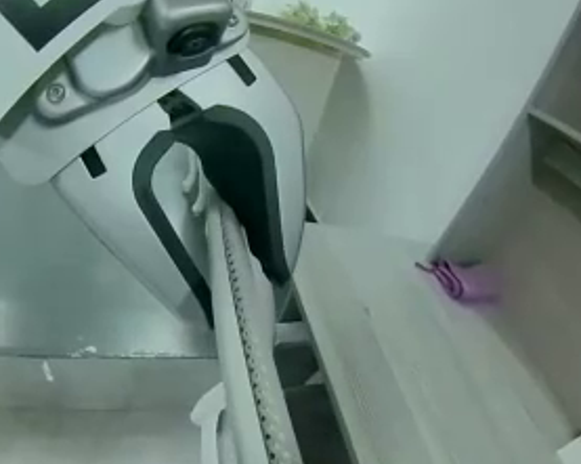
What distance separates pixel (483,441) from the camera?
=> Roughly 294 mm from the viewpoint.
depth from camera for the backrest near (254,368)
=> That's 98 mm.
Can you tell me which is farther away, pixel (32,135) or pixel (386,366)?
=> I'd go with pixel (386,366).
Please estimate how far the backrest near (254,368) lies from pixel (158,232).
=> Approximately 65 mm.
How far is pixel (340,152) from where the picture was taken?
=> I'd estimate 1283 mm.
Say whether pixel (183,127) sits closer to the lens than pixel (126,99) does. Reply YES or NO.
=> NO
